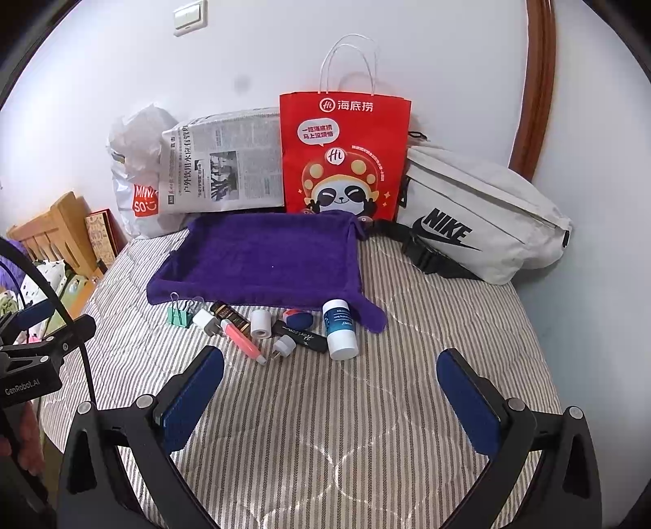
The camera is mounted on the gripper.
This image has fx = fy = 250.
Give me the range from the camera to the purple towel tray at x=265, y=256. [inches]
Around 17.6 inches.
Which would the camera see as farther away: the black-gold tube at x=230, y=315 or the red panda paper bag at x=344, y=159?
The red panda paper bag.
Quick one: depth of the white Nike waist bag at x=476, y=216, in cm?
Around 36.4 centimeters.
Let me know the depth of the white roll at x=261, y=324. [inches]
Around 12.5 inches.
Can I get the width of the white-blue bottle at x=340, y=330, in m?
Around 0.038 meters.
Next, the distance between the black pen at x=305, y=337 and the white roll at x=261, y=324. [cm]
Around 6.2 centimeters.
